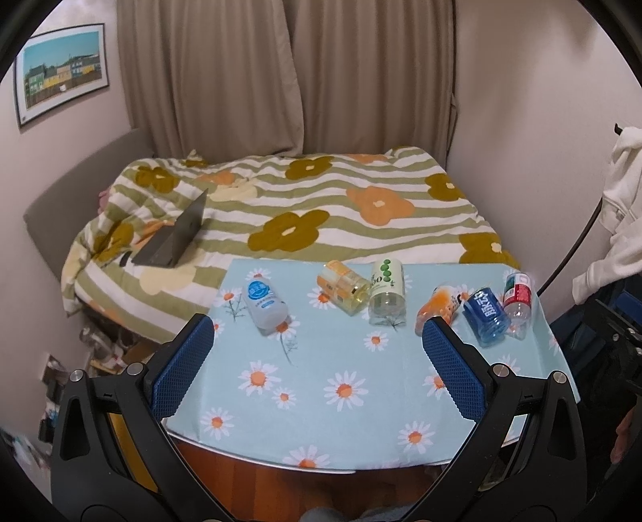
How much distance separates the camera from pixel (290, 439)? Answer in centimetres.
About 26.3 centimetres
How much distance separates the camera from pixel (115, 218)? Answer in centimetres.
About 85.0 centimetres
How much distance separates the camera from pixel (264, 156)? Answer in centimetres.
About 146.6 centimetres
